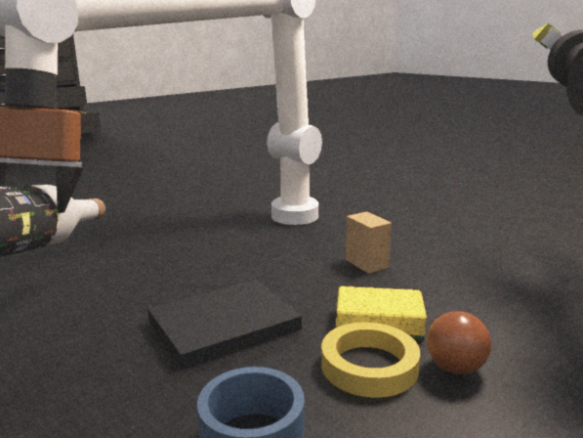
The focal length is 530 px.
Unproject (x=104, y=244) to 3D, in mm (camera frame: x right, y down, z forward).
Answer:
(-327, 45, 936)

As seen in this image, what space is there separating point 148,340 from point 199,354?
0.281 ft

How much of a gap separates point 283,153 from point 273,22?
0.230 metres

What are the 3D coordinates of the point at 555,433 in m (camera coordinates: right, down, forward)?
(0.246, 0.199, 0.495)

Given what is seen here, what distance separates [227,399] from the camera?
1.659ft

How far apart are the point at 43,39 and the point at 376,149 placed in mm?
1195

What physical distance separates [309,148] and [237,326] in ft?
1.446

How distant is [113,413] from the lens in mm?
527

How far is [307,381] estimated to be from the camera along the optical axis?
57.1cm

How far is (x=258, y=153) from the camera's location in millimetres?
1603

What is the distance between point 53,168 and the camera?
145.0 cm

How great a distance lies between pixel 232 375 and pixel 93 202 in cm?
38.2

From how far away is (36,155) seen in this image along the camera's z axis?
0.607m

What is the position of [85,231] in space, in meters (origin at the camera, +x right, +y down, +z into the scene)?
(-0.386, 0.023, 1.000)

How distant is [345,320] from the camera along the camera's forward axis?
0.645m

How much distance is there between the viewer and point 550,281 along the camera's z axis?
2.595 feet

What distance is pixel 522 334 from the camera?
65.4 centimetres
